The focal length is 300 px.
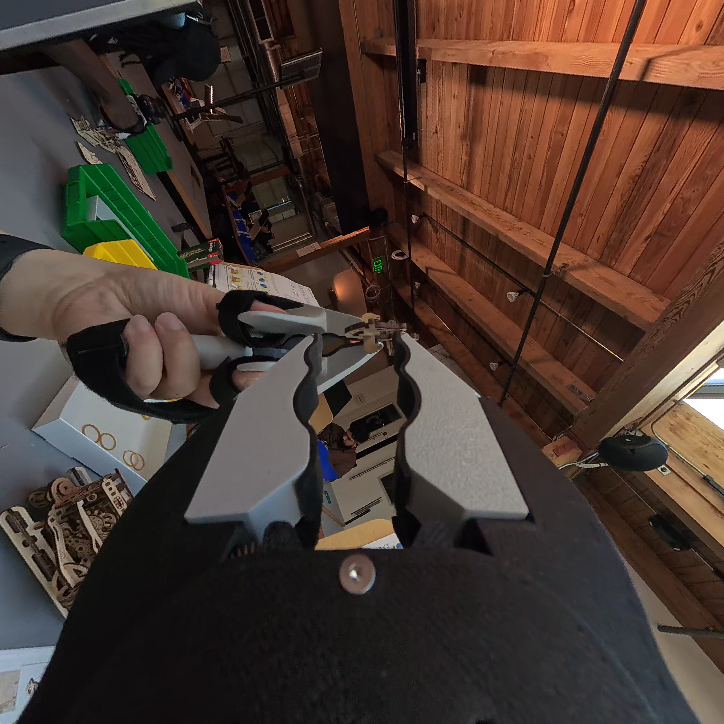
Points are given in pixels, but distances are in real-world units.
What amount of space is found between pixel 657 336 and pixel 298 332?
2347 millimetres

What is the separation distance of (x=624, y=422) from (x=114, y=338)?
3.079m

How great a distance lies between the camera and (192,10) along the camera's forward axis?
1.471 feet

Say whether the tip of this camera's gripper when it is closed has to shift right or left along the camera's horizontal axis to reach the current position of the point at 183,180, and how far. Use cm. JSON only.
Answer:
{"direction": "left", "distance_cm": 98.5}

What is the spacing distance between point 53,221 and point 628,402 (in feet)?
9.562

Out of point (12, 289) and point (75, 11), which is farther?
point (75, 11)

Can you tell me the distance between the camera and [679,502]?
2.387 metres

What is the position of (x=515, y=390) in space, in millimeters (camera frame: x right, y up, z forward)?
(2212, -404, 4373)

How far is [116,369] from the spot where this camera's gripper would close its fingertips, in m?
0.124

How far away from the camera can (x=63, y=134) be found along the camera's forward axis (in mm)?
743

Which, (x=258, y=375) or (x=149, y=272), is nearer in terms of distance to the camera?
(x=258, y=375)

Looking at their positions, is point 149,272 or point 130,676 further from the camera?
point 149,272

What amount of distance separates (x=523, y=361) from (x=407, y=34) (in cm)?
346.0

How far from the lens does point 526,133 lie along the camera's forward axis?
261.2 centimetres

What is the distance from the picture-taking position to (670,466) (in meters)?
2.541

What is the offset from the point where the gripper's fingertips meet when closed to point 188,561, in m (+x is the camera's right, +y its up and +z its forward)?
(-0.030, -0.050, -0.098)

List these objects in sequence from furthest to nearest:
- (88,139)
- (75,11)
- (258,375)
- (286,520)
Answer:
(88,139)
(75,11)
(258,375)
(286,520)

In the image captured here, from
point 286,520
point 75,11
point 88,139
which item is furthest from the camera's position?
point 88,139

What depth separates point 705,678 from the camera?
266.4 cm

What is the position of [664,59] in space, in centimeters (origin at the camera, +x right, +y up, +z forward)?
(148.6, 148.8, 149.2)

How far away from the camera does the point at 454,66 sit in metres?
3.031

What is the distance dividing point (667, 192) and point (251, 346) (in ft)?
9.260

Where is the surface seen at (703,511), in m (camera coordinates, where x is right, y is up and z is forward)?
(2.618, -1.148, 2.326)

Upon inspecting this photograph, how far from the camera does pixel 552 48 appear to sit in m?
1.983

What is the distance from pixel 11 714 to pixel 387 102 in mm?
5838

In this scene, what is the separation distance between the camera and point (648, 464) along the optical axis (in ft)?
7.464

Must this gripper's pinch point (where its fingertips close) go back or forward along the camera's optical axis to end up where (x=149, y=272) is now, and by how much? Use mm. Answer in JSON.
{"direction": "forward", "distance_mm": 40}
